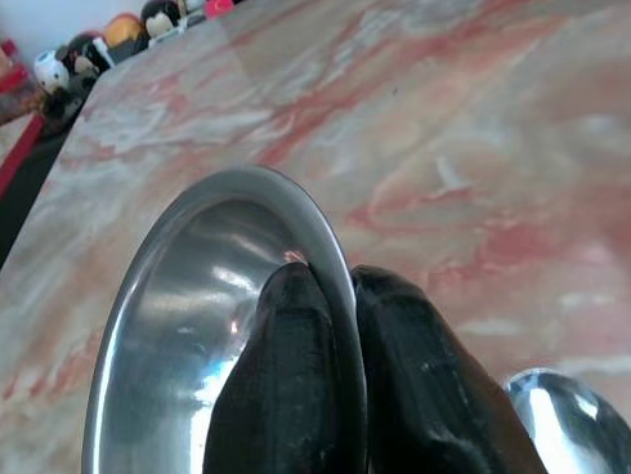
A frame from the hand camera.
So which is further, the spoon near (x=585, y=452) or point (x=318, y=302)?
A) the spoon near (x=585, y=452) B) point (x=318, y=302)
A)
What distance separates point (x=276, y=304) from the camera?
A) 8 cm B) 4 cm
A)
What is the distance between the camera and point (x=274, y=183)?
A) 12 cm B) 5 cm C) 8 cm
A)
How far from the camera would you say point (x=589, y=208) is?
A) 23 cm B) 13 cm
A)
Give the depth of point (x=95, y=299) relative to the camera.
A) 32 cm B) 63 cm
A)
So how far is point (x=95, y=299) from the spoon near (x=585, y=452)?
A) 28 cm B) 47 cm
A)
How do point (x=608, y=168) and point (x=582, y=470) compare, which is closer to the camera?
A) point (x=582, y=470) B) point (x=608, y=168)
A)
